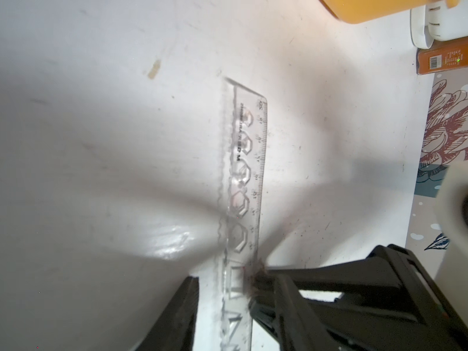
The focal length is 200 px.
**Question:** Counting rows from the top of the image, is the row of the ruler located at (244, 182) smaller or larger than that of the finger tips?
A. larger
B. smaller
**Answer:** B.

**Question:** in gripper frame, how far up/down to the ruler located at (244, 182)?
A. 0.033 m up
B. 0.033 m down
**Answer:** A.

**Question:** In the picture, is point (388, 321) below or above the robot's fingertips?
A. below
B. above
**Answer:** A.

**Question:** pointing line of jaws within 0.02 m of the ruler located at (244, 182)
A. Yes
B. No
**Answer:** B.

